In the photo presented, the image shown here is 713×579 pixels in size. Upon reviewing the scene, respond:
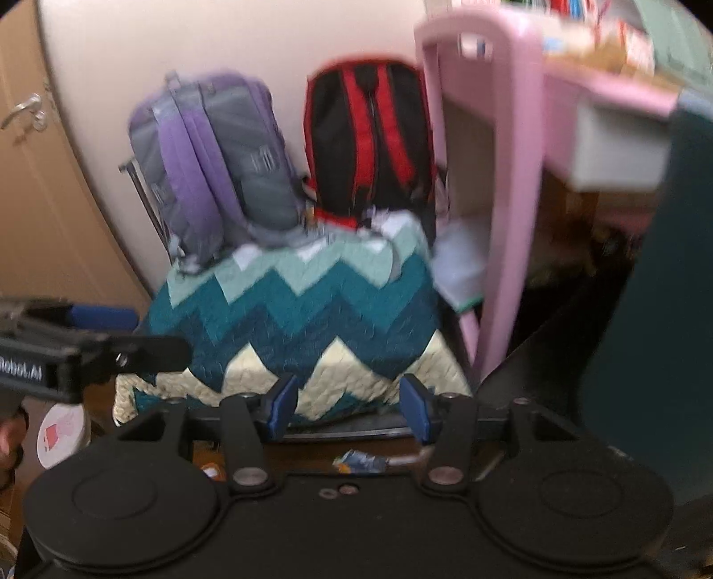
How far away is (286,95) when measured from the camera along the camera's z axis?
634 mm

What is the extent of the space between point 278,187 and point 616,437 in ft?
2.201

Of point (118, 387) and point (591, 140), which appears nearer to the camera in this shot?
point (591, 140)

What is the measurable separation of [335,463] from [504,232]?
1.983 ft

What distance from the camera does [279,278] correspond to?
2.081ft

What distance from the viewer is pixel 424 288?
54.5 centimetres

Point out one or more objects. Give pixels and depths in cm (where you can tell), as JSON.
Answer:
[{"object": "small crumpled wrapper", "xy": [358, 461], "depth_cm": 68.6}, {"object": "purple-grey backpack", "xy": [210, 165], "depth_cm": 54.1}, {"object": "desk leg", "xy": [513, 222], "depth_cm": 31.3}, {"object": "red-black backpack", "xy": [370, 137], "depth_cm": 61.4}, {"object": "white round lid", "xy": [62, 434]}]

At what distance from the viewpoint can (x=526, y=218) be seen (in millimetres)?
304

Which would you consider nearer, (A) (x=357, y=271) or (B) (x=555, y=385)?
(B) (x=555, y=385)

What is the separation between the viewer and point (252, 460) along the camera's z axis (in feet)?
0.201

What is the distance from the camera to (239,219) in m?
0.636

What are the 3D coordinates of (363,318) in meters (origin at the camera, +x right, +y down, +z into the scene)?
(0.018, 0.024, 0.520)

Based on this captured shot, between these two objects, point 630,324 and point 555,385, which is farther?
point 555,385

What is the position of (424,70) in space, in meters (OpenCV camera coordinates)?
(0.147, -0.468, 0.537)

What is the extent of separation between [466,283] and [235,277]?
19.05 inches

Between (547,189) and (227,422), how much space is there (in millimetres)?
933

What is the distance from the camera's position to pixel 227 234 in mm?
688

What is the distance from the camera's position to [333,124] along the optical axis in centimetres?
61.6
